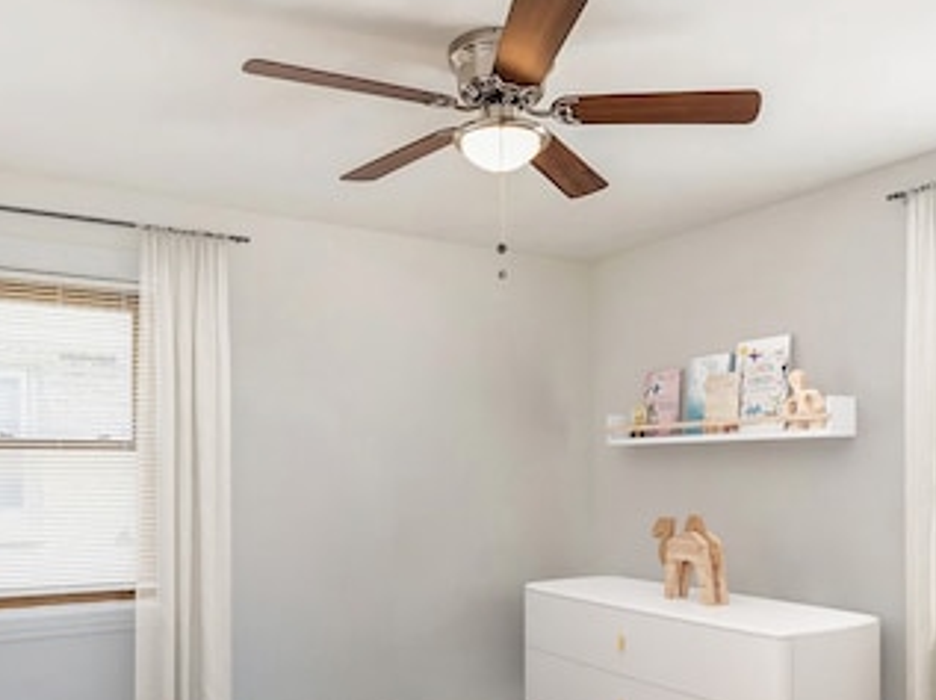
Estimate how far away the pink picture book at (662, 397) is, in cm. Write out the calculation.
Edges: (663, 368), (661, 434)
Physical size ≈ 32.0 cm
Apparent size = √((663 − 661)² + (434 − 368)²) = 66 px
Focal length ≈ 940 px
Distance from the camera = focal length × physical size / apparent size = 940 × 32.0 / 66 = 455.8 cm
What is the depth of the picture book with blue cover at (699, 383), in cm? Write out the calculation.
Edges: (703, 355), (703, 422)
Physical size ≈ 31.8 cm
Apparent size = 422 − 355 = 67 px
Distance from the camera = focal length × physical size / apparent size = 940 × 31.8 / 67 = 446.1 cm
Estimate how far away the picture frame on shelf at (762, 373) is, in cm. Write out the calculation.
Edges: (762, 337), (762, 422)
Physical size ≈ 37.2 cm
Apparent size = 422 − 337 = 85 px
Distance from the camera = focal length × physical size / apparent size = 940 × 37.2 / 85 = 411.4 cm
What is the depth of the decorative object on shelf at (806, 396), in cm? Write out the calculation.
Edges: (799, 368), (799, 428)
Physical size ≈ 24.4 cm
Apparent size = 428 − 368 = 60 px
Distance from the camera = focal length × physical size / apparent size = 940 × 24.4 / 60 = 382.3 cm
